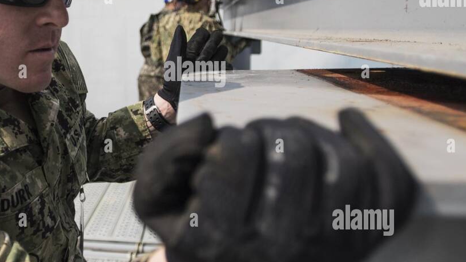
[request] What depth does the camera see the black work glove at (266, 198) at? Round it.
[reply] Somewhere near 0.28 meters.
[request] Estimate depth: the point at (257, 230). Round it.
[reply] That's 0.28 meters.
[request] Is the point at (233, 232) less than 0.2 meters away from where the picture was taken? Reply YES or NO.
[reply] NO
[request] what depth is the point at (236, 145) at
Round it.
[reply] The point at (236, 145) sits about 0.28 meters away.
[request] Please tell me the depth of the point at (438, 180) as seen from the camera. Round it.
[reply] 0.25 meters from the camera.
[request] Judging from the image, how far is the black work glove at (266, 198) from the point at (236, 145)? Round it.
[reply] It comes to 0.03 meters.
